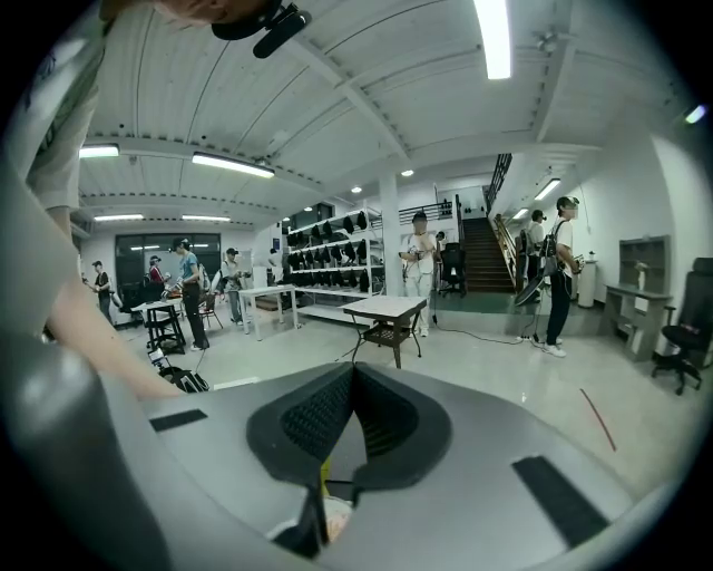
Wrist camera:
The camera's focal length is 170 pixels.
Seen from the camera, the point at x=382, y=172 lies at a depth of 2.46 m.
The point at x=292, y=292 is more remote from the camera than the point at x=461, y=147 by 1.05 m.
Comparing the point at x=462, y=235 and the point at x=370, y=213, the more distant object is the point at x=462, y=235.
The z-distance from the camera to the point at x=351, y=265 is 2.54 m.
